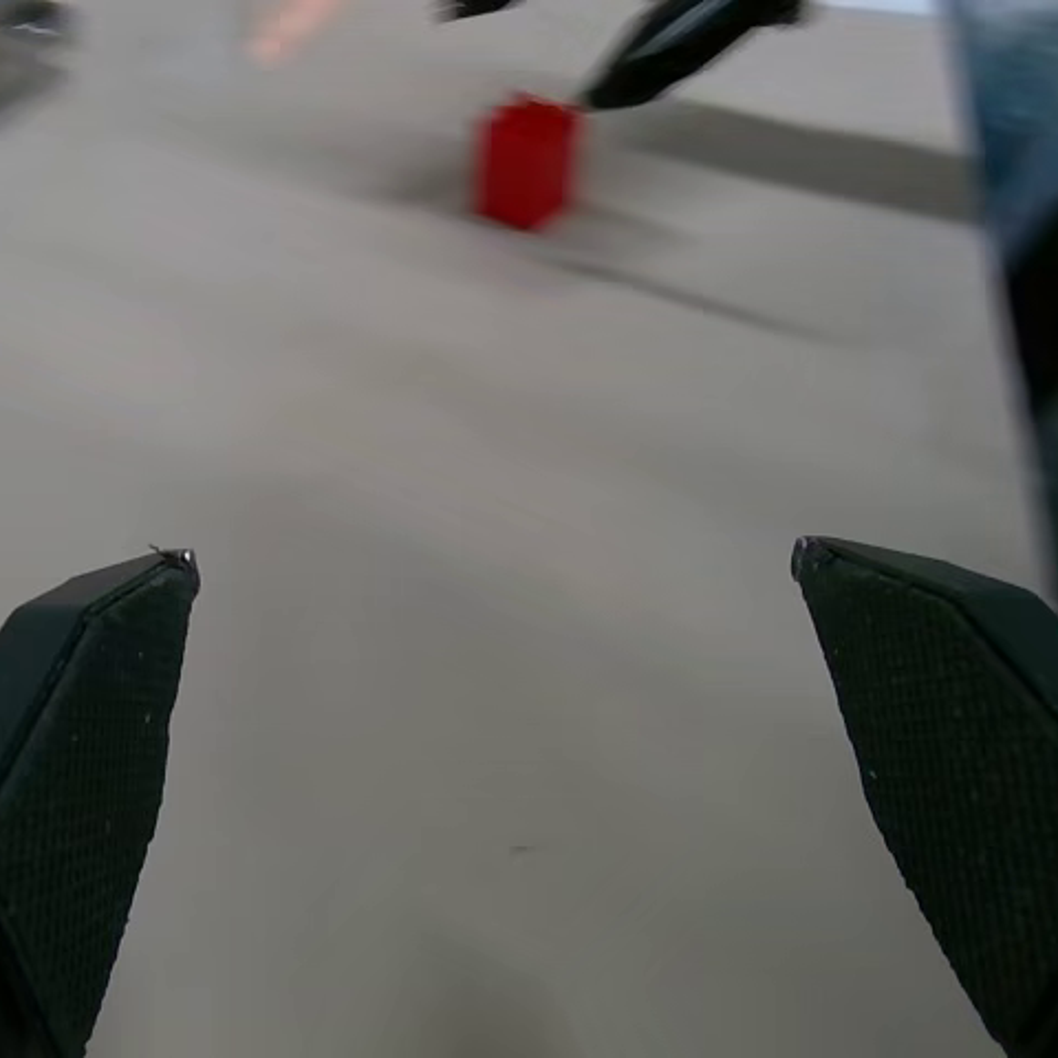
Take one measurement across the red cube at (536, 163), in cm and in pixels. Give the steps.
Real size ≈ 3.6 cm
Edges: (475, 155), (573, 168)
Size in the image = √((573 − 475)² + (168 − 155)²) = 99 px
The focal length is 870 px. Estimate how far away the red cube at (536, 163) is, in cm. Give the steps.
Distance from the camera = focal length × real size ÷ size in the image = 870 × 3.6 ÷ 99 = 31.6 cm
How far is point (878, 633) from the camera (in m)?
0.086
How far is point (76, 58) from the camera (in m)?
0.447
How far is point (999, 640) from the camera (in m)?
0.070
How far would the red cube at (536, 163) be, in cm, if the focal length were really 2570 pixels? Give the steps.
Distance from the camera = focal length × real size ÷ size in the image = 2570 × 3.6 ÷ 99 = 93.5 cm
